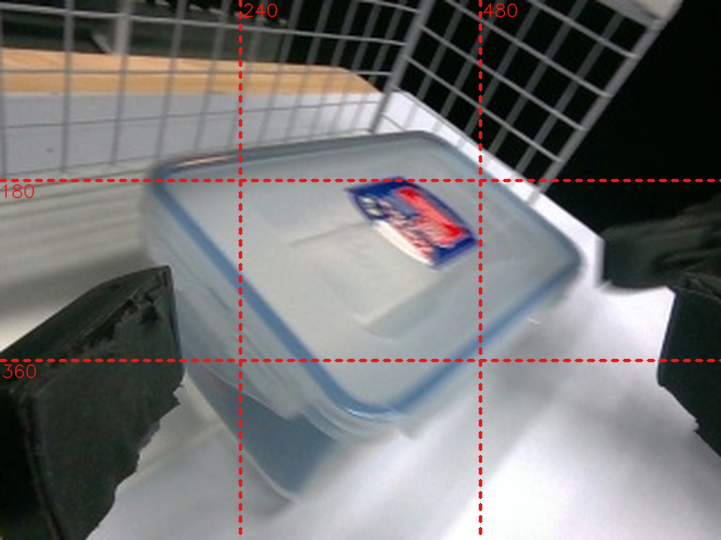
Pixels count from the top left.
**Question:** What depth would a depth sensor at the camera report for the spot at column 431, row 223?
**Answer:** ~21.7 centimetres.

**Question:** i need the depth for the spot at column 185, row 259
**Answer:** ~15.9 centimetres.

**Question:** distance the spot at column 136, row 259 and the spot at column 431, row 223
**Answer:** ~13.7 centimetres.

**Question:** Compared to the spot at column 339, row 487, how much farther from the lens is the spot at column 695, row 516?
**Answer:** ~6.3 centimetres.

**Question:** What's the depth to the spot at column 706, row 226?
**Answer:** ~20.4 centimetres.

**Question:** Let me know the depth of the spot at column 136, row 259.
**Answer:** ~23.0 centimetres.

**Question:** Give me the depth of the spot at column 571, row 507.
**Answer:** ~23.6 centimetres.

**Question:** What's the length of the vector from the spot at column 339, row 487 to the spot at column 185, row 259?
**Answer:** ~11.2 centimetres.

